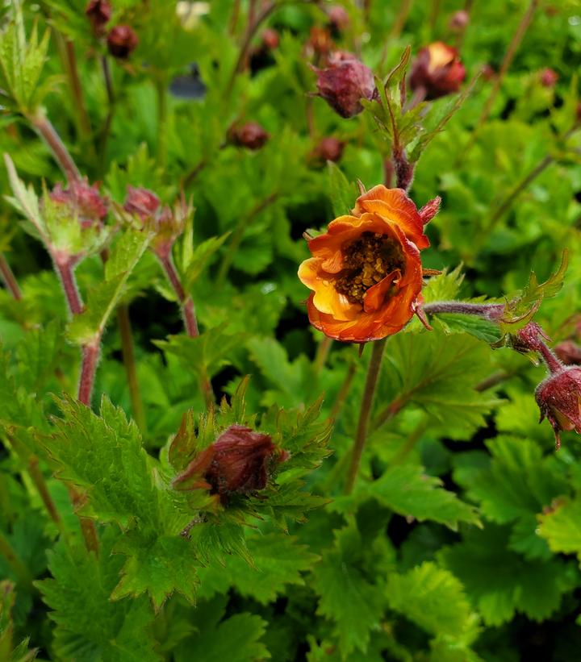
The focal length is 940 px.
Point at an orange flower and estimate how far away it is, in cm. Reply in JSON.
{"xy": [368, 268], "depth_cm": 19.4}
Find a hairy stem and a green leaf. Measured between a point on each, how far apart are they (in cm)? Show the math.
Hairy stem: at (365, 412), depth ~ 23.1 cm
Green leaf: at (106, 463), depth ~ 19.0 cm
Gap in the image plane ~ 5.6 cm
Depth gap = 23.1 - 19.0 = 4.1 cm
Straight-line distance = sqrt(gap in the image plane**2 + depth gap**2) = sqrt(5.6**2 + 4.1**2) = 6.9 cm
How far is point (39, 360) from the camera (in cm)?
24.1
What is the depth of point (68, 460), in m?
0.188
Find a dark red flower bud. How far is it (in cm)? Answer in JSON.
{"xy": [232, 464], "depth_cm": 17.5}
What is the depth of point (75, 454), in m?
0.188
